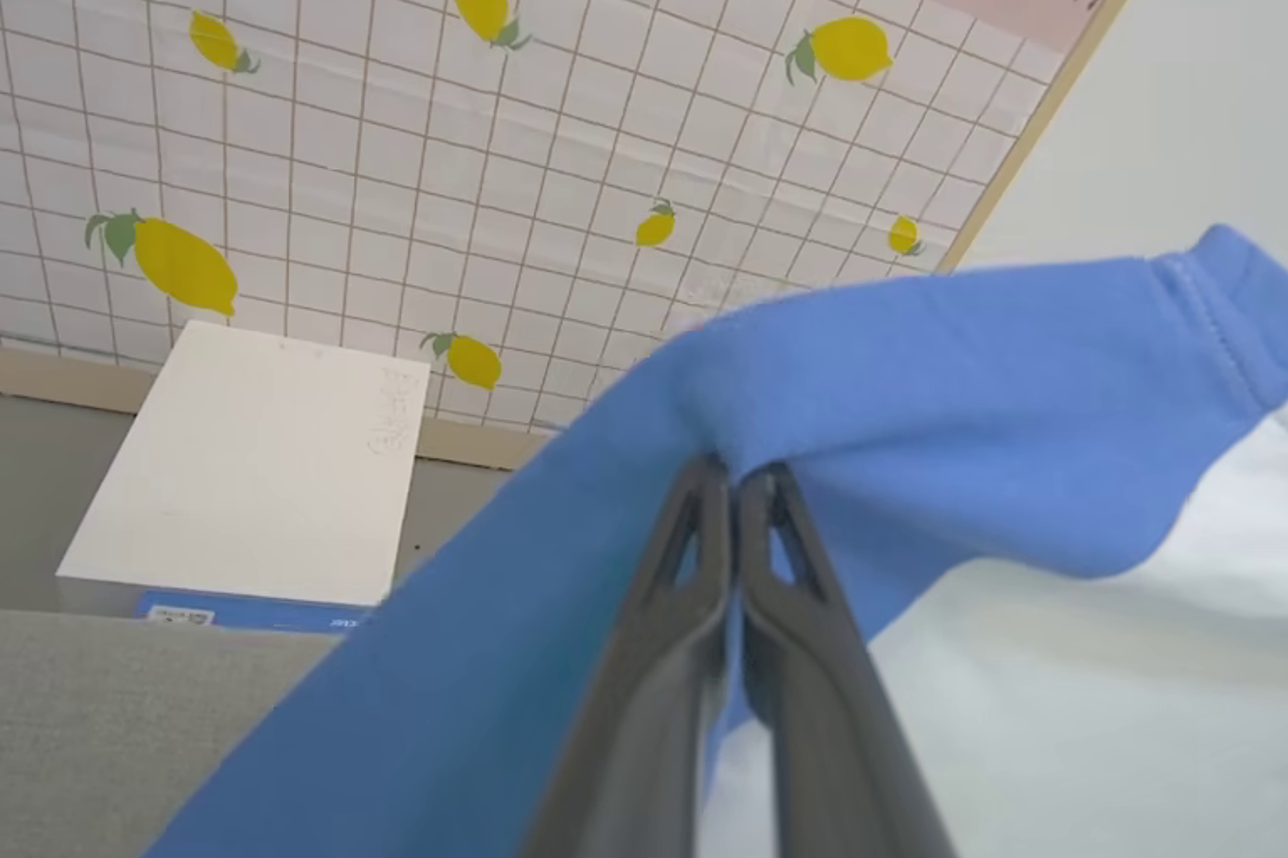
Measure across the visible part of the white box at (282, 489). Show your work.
Physical size ≈ 21.6 cm
Endpoints: (115, 456), (403, 514)
Size in pixels = √((403 − 115)² + (514 − 456)²) = 294 px
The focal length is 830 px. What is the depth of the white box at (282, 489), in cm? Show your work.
Depth = focal length × physical size / size in pixels = 830 × 21.6 / 294 = 61.0 cm
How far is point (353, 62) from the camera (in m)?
0.605
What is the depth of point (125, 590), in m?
0.558
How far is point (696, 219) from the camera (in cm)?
73.0
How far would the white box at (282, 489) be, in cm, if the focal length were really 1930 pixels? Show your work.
Depth = focal length × physical size / size in pixels = 1930 × 21.6 / 294 = 141.8 cm
